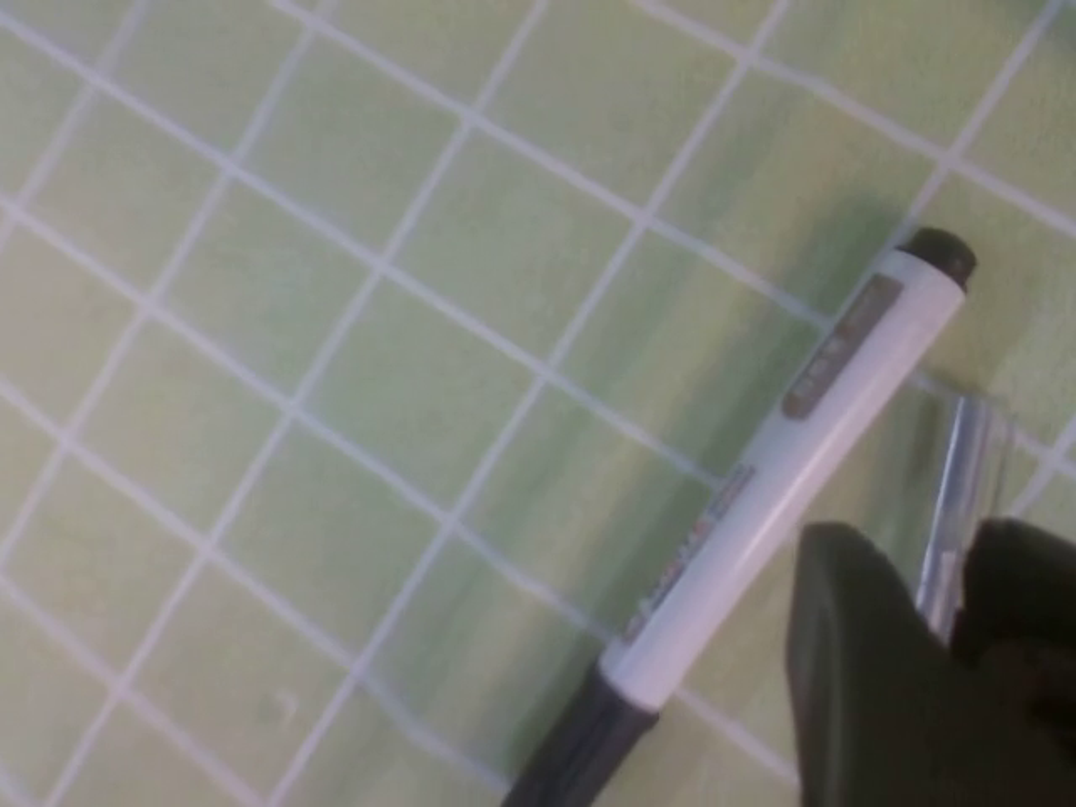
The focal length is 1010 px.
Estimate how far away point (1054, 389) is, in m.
0.20
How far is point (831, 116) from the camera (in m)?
0.22
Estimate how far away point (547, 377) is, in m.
0.23
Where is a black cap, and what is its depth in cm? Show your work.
Position in the image: (582, 735)
Edges: (550, 735), (611, 776)
Span in the image = sqrt((611 - 550)**2 + (776 - 735)**2) = 73 px
Actual span ~ 1.5 cm
Distance from the camera = focal length * actual span / span in the image = 1010 * 1.5 / 73 = 20.8 cm
